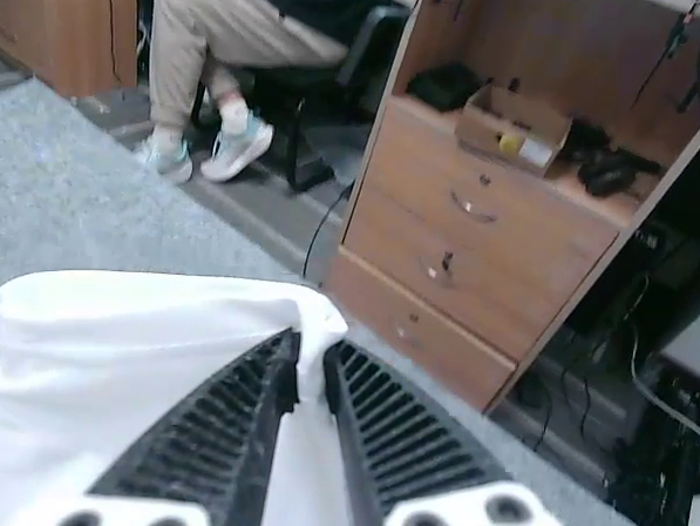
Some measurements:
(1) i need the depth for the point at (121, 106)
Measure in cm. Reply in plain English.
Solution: Measured from the camera, the point at (121, 106) is 176.5 cm away.
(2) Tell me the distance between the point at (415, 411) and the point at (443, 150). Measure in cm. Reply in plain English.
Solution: The point at (443, 150) lies at a distance from the point at (415, 411) of about 95.0 cm.
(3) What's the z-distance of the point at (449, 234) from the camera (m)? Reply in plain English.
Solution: The estimated depth of the point at (449, 234) from the camera is 1.084 m.
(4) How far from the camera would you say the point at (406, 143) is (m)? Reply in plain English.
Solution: The distance between the lens and the point at (406, 143) is 1.037 m.
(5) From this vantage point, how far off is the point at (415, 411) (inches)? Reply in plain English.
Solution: The point at (415, 411) sits 3.9 in from the camera.
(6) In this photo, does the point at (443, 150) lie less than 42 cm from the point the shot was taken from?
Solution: No.
